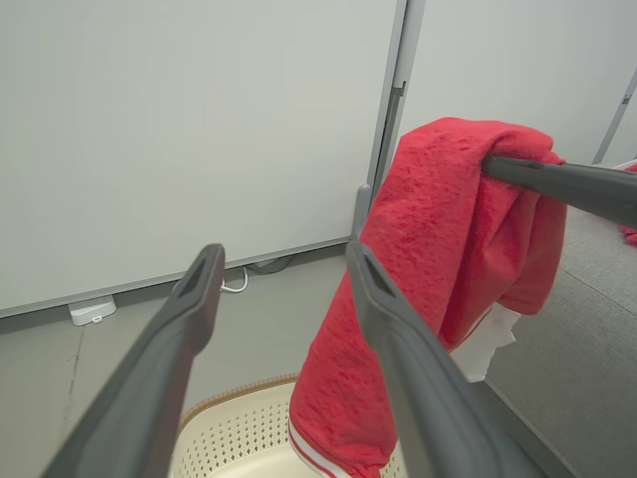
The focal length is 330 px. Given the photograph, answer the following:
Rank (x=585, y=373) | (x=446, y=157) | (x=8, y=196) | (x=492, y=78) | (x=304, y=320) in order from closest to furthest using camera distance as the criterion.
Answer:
(x=446, y=157) < (x=585, y=373) < (x=8, y=196) < (x=304, y=320) < (x=492, y=78)

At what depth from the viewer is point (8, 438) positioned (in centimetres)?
48.5

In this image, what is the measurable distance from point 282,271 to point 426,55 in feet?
2.194

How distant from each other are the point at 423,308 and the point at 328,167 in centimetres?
65.3

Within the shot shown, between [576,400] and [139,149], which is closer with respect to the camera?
[576,400]

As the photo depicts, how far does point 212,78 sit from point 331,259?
60.8cm

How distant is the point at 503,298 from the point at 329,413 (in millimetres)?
142

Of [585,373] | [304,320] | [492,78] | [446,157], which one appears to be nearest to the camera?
[446,157]

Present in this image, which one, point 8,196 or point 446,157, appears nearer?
point 446,157

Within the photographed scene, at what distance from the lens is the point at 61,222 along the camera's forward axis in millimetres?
587

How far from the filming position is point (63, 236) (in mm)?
600

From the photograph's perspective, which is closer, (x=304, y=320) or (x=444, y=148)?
(x=444, y=148)

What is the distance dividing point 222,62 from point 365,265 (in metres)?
0.633

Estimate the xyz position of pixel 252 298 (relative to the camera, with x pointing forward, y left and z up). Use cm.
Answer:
(82.7, 16.9, -15.3)

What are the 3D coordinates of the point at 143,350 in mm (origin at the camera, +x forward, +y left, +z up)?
(67, 37, -24)

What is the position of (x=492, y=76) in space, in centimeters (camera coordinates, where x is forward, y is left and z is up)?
(89.6, -48.1, 44.8)

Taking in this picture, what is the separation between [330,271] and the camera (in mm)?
955

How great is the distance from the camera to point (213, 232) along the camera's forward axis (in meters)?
0.756

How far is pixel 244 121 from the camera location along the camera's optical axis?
2.163ft

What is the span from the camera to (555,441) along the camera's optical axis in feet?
1.434

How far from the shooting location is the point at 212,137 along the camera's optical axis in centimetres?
64.4

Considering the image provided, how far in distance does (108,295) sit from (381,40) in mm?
863

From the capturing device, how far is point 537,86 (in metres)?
0.995
